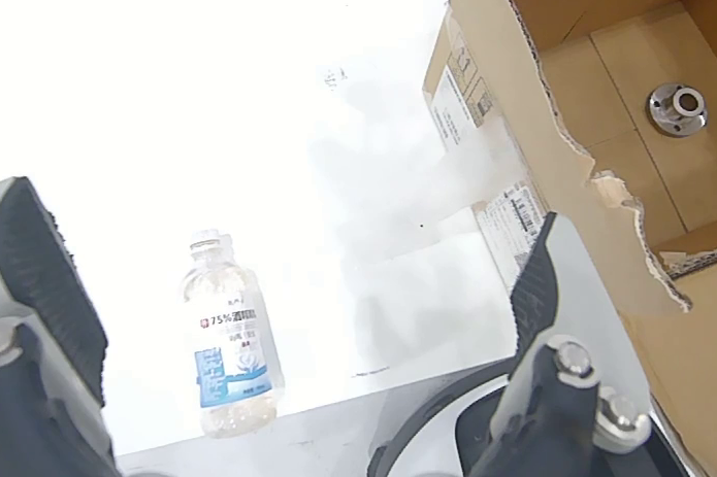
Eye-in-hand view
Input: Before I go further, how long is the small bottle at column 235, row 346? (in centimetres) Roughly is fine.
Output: 18 cm
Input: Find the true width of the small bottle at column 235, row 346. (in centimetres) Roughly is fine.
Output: 7 cm
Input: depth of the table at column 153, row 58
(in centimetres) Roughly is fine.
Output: 50 cm
